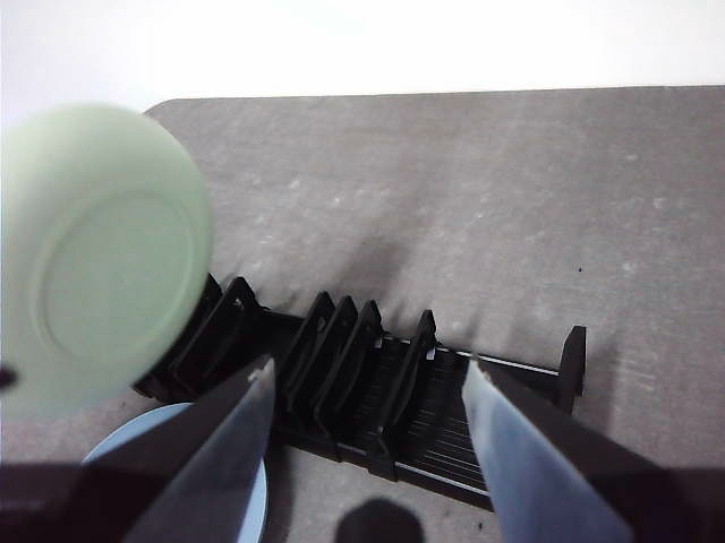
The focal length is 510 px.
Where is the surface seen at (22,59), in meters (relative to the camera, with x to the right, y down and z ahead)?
(-0.704, -0.426, 1.027)

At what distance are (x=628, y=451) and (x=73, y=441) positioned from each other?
54.8 centimetres

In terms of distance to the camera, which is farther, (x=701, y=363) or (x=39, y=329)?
(x=701, y=363)

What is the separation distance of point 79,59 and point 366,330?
2.908 ft

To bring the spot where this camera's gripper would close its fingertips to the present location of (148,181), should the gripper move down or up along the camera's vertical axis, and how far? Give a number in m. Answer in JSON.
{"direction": "up", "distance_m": 0.082}

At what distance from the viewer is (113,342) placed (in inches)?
13.16

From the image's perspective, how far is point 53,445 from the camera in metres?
0.502

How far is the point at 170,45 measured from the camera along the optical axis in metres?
0.853

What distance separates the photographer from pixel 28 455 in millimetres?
503

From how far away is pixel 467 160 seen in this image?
0.606m

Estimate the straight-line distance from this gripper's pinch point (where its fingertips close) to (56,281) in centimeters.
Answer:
23.8

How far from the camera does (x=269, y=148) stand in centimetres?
74.3

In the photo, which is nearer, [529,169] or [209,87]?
[529,169]

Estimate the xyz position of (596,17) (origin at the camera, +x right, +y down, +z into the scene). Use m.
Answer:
(0.252, -0.283, 0.574)

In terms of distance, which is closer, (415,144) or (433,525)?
(433,525)

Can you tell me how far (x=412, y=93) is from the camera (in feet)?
2.408

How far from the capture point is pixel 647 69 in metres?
0.593

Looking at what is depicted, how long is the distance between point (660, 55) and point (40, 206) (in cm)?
62.2

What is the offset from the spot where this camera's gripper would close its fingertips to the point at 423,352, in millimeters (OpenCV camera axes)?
(42, 41, 278)

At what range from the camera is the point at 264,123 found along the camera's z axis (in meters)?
0.794

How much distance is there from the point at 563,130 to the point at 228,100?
0.568m

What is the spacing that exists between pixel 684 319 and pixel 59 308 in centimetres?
44.3

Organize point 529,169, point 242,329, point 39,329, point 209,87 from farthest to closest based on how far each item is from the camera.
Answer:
point 209,87, point 529,169, point 242,329, point 39,329

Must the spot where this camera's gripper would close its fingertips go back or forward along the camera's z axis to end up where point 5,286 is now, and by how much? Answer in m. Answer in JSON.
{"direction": "forward", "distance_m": 0.131}

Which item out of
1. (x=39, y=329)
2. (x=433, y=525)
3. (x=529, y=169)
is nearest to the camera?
(x=39, y=329)

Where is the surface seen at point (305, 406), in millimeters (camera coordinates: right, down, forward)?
(-49, 102, 381)

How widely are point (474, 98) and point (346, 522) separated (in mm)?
537
